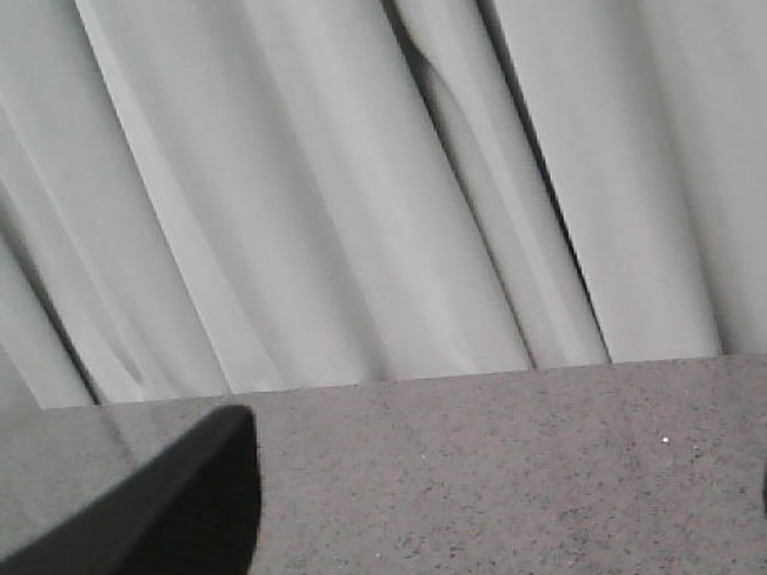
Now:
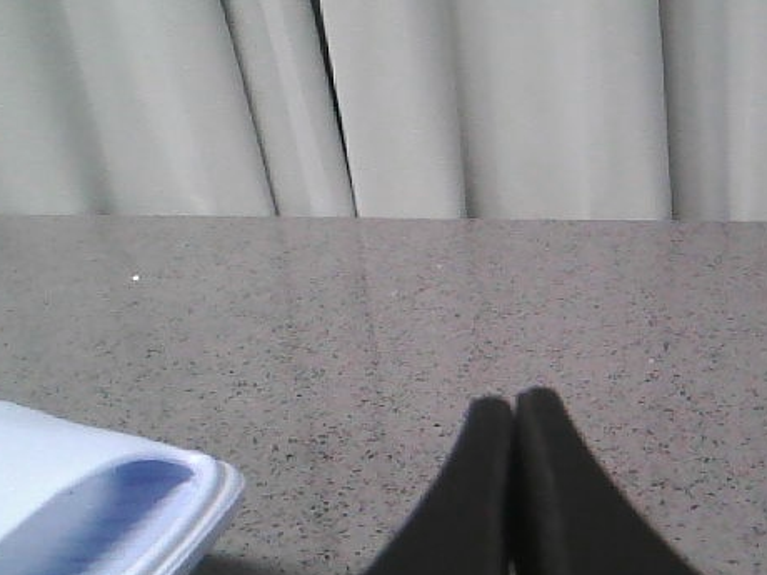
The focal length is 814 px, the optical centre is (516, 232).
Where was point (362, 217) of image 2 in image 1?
[617, 363]
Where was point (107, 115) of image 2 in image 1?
[373, 291]
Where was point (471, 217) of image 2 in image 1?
[728, 353]
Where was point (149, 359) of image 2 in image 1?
[453, 559]
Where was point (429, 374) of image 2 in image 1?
[729, 574]
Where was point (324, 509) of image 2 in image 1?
out of view
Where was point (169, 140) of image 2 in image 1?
[429, 309]
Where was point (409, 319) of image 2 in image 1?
[692, 497]
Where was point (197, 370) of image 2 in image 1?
[499, 573]
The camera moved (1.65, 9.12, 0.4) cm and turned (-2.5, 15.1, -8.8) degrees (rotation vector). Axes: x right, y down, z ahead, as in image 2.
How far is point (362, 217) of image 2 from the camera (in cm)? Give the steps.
Same point in image 1: (617, 363)
Lens distortion: small
With the camera's turn undone = (617, 363) rotated by (2.5, -15.1, 8.8) degrees = (383, 325)
Parallax in y = 325 − 217 = 108 px
Pixels from centre = 325 − 232 = 93 px
Depth = (focal length × move down − pixels from centre × move ahead) / parallax = (814 × 9.12 − 93 × 0.4) / 108 = (7423.68 − 37.2) / 108 = 7386.48 / 108 = 68.4 cm
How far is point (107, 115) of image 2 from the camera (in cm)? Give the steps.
Same point in image 1: (373, 291)
Lens distortion: small
With the camera's turn undone = (373, 291) rotated by (2.5, -15.1, 8.8) degrees = (131, 217)
Parallax in y = 217 − 115 = 102 px
Pixels from centre = 217 − 232 = -15 px
Depth = (focal length × move down − pixels from centre × move ahead) / parallax = (814 × 9.12 − (-15) × 0.4) / 102 = (7423.68 − (-6)) / 102 = 7429.68 / 102 = 72.8 cm
